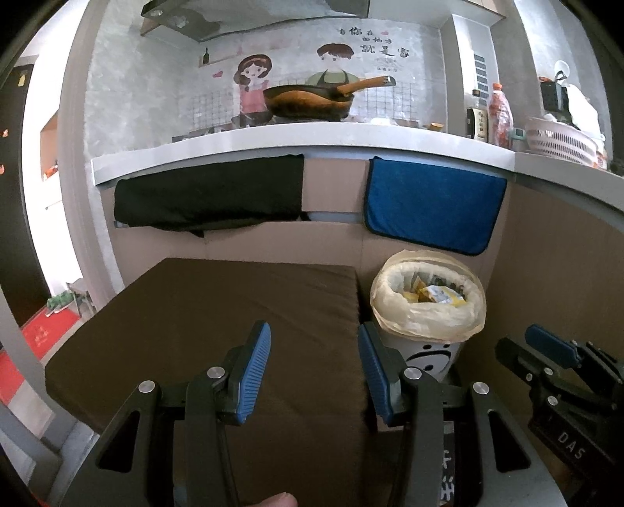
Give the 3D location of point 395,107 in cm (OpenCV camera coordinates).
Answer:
(36.6, -69.7, 86.3)

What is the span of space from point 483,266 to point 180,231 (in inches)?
35.06

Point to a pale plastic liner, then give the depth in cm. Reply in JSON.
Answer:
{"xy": [425, 316], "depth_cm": 38.2}

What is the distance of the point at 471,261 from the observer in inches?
22.01

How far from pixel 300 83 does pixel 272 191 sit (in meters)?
0.73

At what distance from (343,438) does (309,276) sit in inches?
15.10

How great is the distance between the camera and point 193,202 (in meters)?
0.56

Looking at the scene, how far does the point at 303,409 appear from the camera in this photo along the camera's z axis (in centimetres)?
25.5

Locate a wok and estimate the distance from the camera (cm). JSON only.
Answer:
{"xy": [312, 100], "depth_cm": 58.3}

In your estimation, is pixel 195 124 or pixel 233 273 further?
pixel 195 124

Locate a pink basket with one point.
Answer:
(561, 140)

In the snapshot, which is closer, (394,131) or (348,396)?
(348,396)

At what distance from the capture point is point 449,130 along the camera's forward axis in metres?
0.84

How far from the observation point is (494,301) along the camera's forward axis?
54.6cm

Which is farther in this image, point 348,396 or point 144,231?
point 144,231

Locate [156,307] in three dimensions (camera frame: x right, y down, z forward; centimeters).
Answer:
(-33.4, 9.2, 43.0)

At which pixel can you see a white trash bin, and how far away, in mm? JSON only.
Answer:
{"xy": [429, 357], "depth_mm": 419}

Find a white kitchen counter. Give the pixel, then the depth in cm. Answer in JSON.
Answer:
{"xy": [312, 144], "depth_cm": 47.3}

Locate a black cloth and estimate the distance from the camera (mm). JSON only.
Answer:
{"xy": [211, 195], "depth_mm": 551}

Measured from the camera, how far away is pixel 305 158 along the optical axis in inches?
20.26

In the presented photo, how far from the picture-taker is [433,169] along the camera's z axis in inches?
18.64

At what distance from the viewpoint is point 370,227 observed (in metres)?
0.55

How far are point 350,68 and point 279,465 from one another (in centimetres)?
127.0
